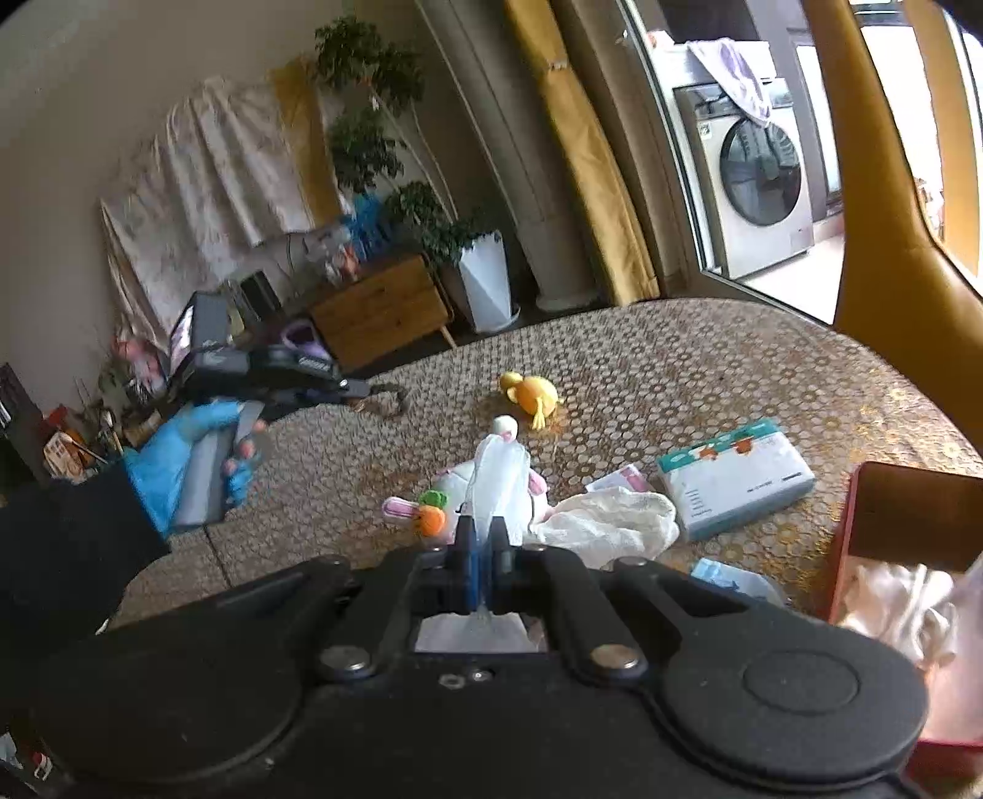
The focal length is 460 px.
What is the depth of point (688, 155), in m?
1.325
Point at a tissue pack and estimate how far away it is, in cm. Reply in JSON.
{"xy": [738, 474], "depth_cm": 32.1}
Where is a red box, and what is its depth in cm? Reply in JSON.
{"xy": [861, 523], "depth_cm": 23.7}
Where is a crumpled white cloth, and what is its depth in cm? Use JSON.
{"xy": [615, 523], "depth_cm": 31.2}
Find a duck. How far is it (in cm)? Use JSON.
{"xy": [529, 394], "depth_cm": 52.0}
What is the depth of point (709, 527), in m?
0.307
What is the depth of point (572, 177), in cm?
144.2
